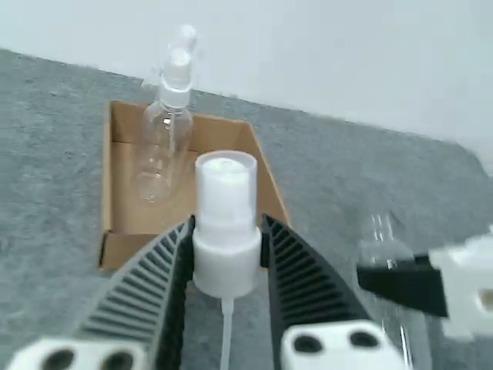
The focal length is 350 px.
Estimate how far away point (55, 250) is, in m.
0.273
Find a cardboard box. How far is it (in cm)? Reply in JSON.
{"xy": [132, 220], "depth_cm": 31.8}
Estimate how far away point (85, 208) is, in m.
0.312
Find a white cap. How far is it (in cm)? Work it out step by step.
Pixel: (226, 233)
Opposite edges: (196, 224), (255, 224)
Size in the image = 255 − 196 = 59 px
Actual size ≈ 2.1 cm
Depth = focal length × actual size / size in the image = 350 × 2.1 / 59 = 12.5 cm
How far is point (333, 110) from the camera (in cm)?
59.8
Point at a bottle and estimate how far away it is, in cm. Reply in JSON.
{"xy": [166, 125], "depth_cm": 28.6}
